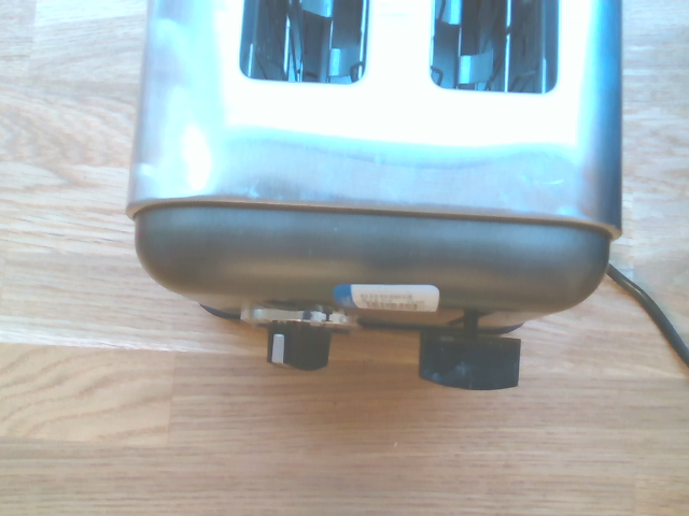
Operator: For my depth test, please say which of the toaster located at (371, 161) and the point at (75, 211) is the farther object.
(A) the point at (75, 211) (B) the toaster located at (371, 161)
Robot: (A) the point at (75, 211)
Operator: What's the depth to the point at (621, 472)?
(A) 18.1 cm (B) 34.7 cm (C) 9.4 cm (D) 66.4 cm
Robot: (B) 34.7 cm
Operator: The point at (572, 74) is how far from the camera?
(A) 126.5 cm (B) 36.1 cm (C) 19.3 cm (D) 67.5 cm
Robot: (C) 19.3 cm
